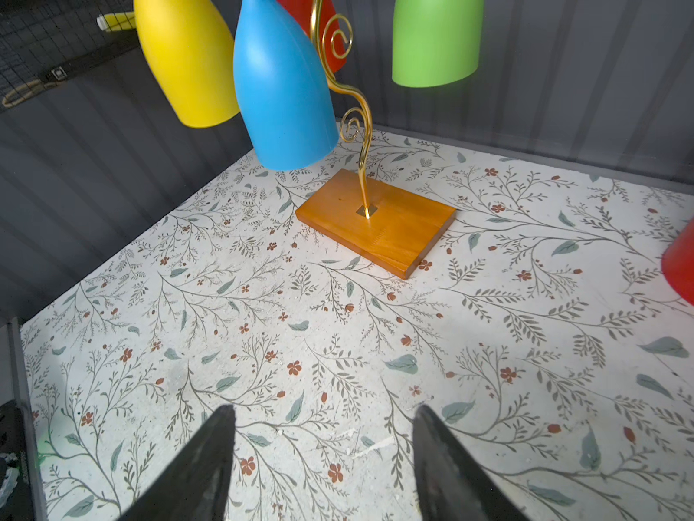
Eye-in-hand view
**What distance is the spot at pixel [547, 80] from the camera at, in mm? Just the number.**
424

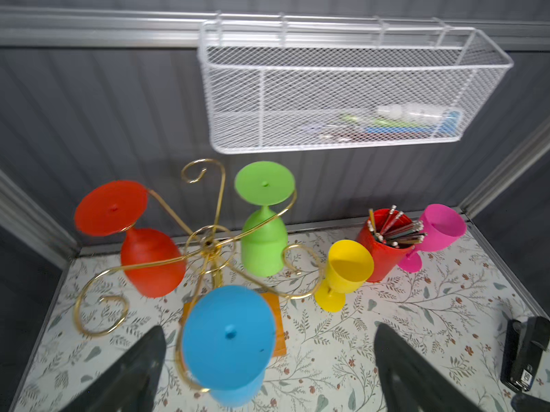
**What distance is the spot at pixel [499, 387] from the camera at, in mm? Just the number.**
475

